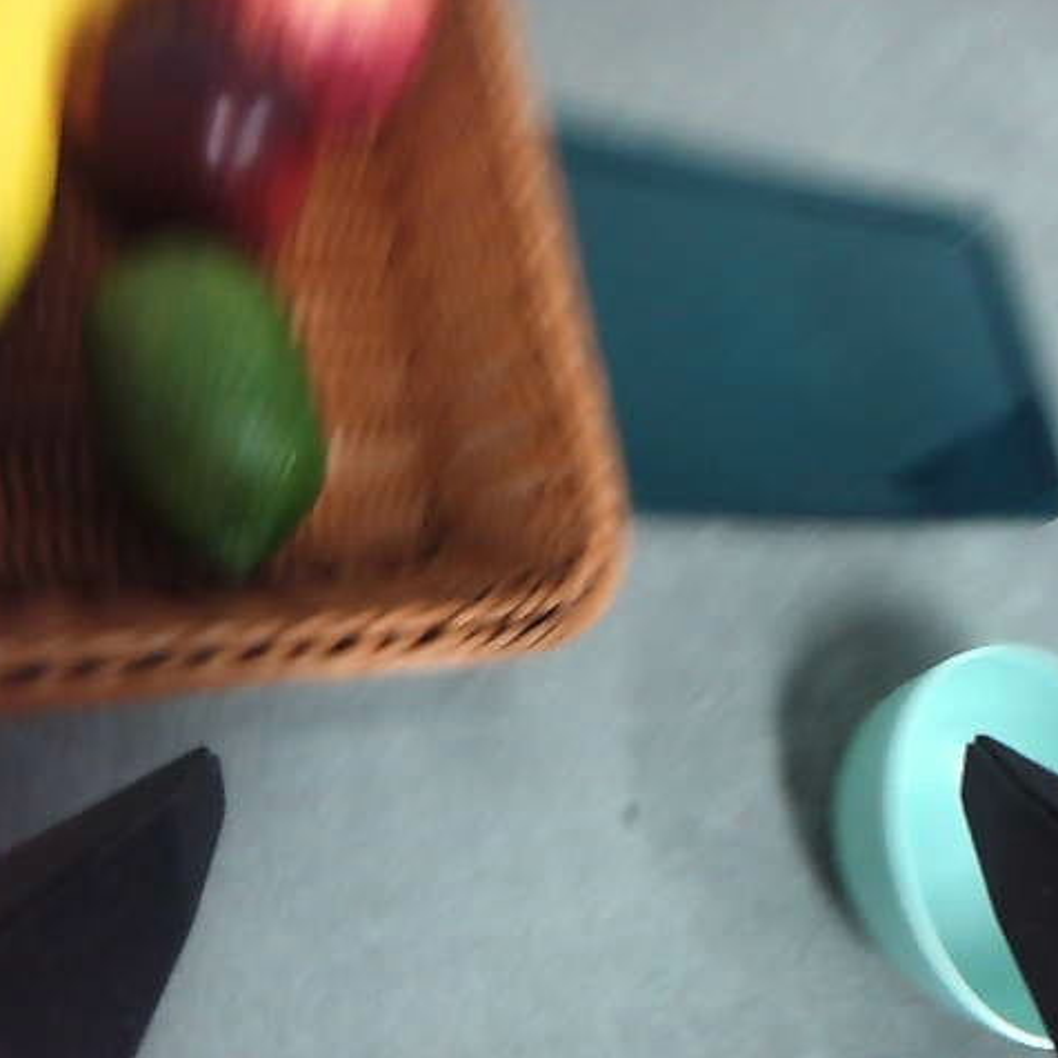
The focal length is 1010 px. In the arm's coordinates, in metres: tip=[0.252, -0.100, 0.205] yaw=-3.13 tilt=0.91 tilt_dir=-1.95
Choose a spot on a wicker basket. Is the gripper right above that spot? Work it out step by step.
Wicker basket: at (463, 536)
Going straight down, the gripper lands at: (306, 909)
Error right in the picture ≈ 0.026 m
Error up in the picture ≈ 0.101 m
Picture right, in the arm's axes = (cos(yaw), sin(yaw)) = (cos(-3.13), sin(-3.13)) = (-1.000, -0.012)
Picture up, in the arm's axes = (-sin(yaw), cos(yaw)) = (0.012, -1.000)
Move = error right · picture right + error up · picture up = 0.026 · (-1.000, -0.012) + 0.101 · (0.012, -1.000) = (-0.025, -0.101) m
Goal = tip + move = (0.252, -0.100) + (-0.025, -0.101) = (0.227, -0.201) m
Length of the move = √((-0.025)² + (-0.101)²) = 0.104 m
Lined up (within 0.02 m)? 0.104 ≥ 0.02, so no
